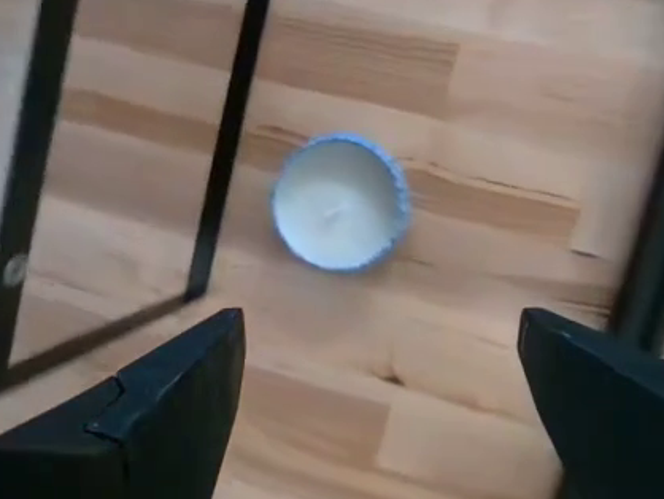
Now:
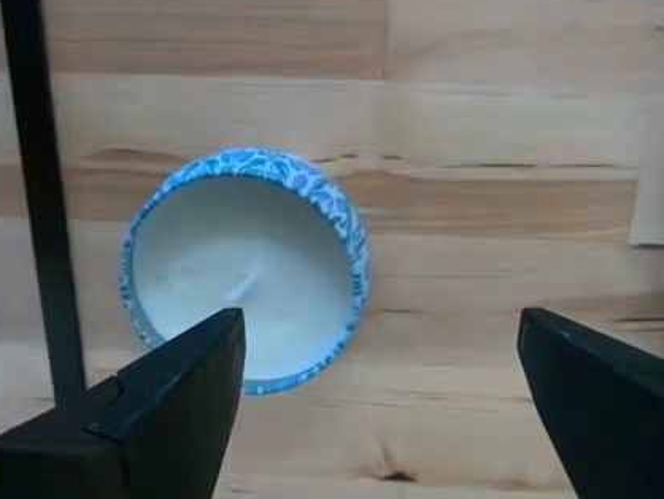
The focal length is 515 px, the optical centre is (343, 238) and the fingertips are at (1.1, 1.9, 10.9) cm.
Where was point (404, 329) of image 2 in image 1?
[419, 274]
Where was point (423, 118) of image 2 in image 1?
[457, 146]
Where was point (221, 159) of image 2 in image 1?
[343, 136]
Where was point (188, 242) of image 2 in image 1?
[313, 176]
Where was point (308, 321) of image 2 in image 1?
[362, 240]
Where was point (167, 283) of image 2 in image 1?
[293, 198]
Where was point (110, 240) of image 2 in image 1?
[255, 179]
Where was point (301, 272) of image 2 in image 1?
[368, 212]
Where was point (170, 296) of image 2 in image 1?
[293, 205]
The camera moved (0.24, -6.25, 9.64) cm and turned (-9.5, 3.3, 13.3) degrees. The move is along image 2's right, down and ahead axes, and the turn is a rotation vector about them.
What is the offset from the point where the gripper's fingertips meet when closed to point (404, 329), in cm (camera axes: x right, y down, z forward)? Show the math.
Match in image 1: (419, 274)
Lens distortion: small
Without the rotation = (419, 274) rotated by (9.5, -3.3, -13.3) degrees = (386, 174)
Shift in y = 174 − 329 = -155 px
Pixels from centre = 174 − 238 = -64 px
Depth = (focal length × move down − pixels from centre × move ahead) ÷ shift = (515 × (-6.25) − (-64) × 9.64) ÷ (-155) = (-3218.75 − (-616.96)) ÷ (-155) = -2601.79 ÷ (-155) = 16.8 cm
Right of the camera = (x − centre x) × depth ÷ focal length = (404 − 343) × 16.8 ÷ 515 = 2.0 cm
Down from the camera = (y − centre y) × depth ÷ focal length = (329 − 238) × 16.8 ÷ 515 = 3.0 cm
From the fingertips = (right, down, depth) − fingertips = (2.0, 3.0, 16.8) − (1.1, 1.9, 10.9) = (0.9, 1.1, 5.9) cm
Would closing now pinch that exact spot? no
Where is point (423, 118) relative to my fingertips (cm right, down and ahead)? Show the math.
Match in image 1: (457, 146)
Lens distortion: small
Without the rotation = (457, 146) rotated by (9.5, -3.3, -13.3) degrees = (396, 35)
Shift in y = 35 − 118 = -83 px
Pixels from centre = 35 − 238 = -203 px
Depth = (focal length × move down − pixels from centre × move ahead) ÷ shift = (515 × (-6.25) − (-203) × 9.64) ÷ (-83) = (-3218.75 − (-1956.92)) ÷ (-83) = -1261.83 ÷ (-83) = 15.2 cm
Right of the camera = (x − centre x) × depth ÷ focal length = (423 − 343) × 15.2 ÷ 515 = 2.4 cm
Down from the camera = (y − centre y) × depth ÷ focal length = (118 − 238) × 15.2 ÷ 515 = -3.5 cm
From the fingertips = (right, down, depth) − fingertips = (2.4, -3.5, 15.2) − (1.1, 1.9, 10.9) = (1.3, -5.4, 4.3) cm
Would closing now pinch that exact spot? no
